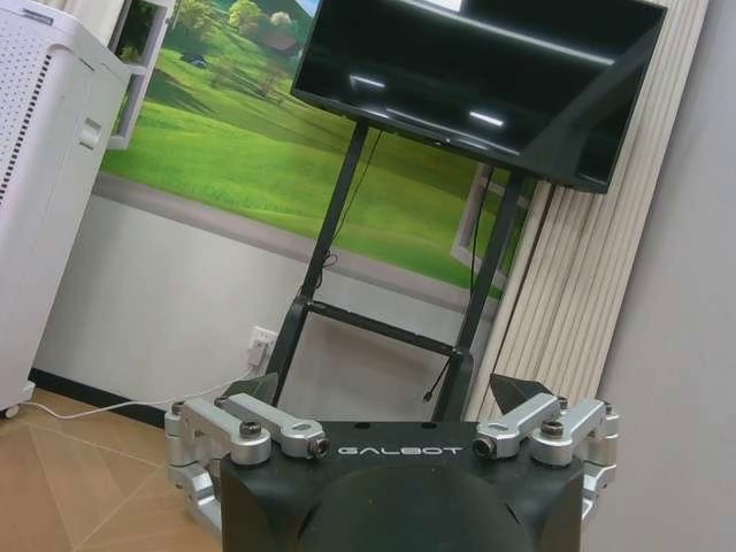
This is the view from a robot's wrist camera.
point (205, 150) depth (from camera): 4.9 ft
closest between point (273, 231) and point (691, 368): Point (691, 368)
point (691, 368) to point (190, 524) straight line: 4.2 ft
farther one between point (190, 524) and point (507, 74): Point (507, 74)
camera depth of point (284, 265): 5.0 ft
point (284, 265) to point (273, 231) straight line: 0.4 ft
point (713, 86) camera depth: 4.4 ft
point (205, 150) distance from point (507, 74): 3.2 ft
